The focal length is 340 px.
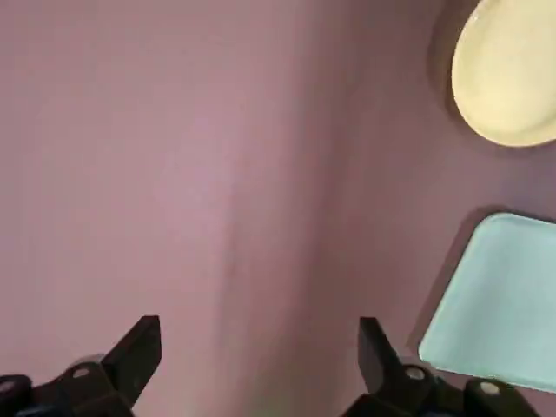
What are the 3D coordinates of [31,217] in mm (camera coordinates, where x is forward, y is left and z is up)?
(468, 348, -6)

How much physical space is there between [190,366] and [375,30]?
0.552 metres

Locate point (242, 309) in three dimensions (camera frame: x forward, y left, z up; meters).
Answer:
(0.510, 0.055, -0.146)

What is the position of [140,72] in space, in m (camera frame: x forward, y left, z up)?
(0.397, 0.165, 0.167)

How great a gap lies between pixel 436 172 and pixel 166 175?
34.9 centimetres

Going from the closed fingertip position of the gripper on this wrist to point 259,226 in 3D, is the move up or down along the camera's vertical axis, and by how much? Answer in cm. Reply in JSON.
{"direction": "up", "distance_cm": 3.3}

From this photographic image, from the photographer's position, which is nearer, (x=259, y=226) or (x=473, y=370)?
(x=259, y=226)

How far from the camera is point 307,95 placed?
0.401 metres

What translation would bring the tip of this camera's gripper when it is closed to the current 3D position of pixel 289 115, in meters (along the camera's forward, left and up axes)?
(0.253, -0.021, 0.170)

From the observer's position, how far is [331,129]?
414 millimetres

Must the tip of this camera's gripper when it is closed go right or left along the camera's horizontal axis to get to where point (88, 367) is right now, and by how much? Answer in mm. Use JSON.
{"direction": "left", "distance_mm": 48}

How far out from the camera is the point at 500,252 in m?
0.462

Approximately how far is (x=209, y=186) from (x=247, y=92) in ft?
0.421

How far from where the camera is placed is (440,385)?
96mm

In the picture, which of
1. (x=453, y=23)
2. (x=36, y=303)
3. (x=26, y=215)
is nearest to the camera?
(x=453, y=23)

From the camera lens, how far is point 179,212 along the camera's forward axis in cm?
45.8

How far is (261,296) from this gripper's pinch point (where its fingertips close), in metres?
0.353

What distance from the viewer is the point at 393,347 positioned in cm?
52.5

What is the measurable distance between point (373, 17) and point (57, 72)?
14.75 inches

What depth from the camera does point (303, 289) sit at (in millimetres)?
494

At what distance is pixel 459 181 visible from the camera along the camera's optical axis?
0.431m

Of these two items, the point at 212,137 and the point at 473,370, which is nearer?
the point at 212,137

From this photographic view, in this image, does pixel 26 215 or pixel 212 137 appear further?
pixel 26 215

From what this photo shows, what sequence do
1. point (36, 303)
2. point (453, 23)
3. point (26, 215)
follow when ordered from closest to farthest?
point (453, 23) < point (26, 215) < point (36, 303)

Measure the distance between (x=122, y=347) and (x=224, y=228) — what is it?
0.353 metres

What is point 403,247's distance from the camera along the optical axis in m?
0.465

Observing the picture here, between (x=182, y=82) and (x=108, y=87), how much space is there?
9.2 cm
